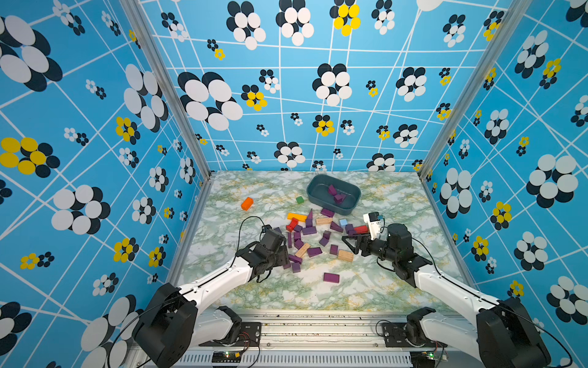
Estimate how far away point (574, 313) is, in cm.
57.1
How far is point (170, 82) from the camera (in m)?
0.880
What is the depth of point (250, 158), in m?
1.202
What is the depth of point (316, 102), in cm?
96.1
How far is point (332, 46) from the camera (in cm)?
80.6
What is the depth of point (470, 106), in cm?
92.0
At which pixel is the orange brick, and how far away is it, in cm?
(246, 204), 108.5 cm
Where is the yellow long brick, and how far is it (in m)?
(302, 218), 1.031 m
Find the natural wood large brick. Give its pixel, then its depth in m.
(343, 255), 0.905 m
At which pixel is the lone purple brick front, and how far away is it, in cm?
(334, 278), 86.7 cm
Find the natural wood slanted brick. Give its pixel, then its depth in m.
(300, 254), 0.926 m
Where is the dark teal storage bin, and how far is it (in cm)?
(337, 197), 108.4 cm
